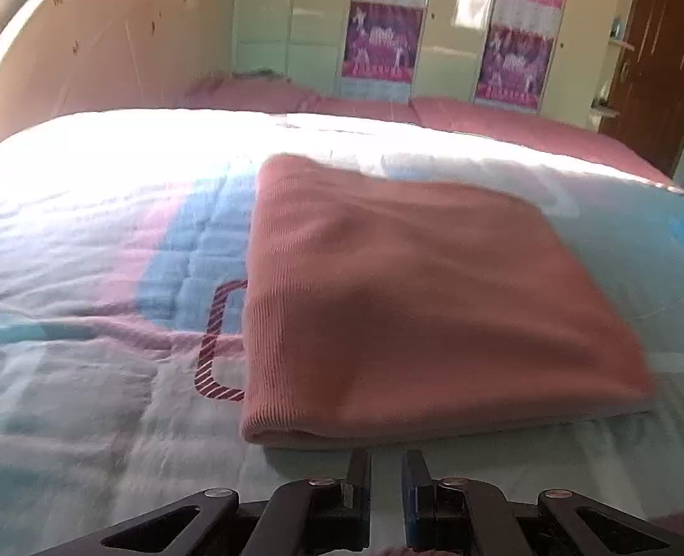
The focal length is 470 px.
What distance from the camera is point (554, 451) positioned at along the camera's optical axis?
216 mm

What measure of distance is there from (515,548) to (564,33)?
3.05 metres

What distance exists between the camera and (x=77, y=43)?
34.64 inches

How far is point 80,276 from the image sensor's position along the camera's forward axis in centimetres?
30.0

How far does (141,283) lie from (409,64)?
8.486 ft

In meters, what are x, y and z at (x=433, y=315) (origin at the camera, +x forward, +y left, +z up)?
(0.253, -0.050, -0.020)

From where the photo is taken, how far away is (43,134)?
1.796 feet

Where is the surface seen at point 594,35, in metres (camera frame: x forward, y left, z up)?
(2.336, -1.474, 1.571)

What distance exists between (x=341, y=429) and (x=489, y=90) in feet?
9.20

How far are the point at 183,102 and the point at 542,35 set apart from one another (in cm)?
205.5

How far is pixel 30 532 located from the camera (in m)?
0.15

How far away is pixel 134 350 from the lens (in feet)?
0.83

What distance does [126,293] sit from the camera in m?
0.29

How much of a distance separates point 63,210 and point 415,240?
31.5cm

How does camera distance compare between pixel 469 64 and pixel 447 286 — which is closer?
pixel 447 286

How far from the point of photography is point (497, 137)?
5.119 feet

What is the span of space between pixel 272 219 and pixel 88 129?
437mm

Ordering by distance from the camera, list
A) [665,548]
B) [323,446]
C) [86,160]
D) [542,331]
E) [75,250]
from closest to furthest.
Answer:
[665,548] < [323,446] < [542,331] < [75,250] < [86,160]

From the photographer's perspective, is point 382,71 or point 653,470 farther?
point 382,71

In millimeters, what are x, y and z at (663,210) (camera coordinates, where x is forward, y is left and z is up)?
(571, -461, 116)

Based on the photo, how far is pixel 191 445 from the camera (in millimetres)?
204

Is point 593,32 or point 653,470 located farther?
point 593,32

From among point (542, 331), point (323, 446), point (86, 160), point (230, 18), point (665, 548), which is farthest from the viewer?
point (230, 18)
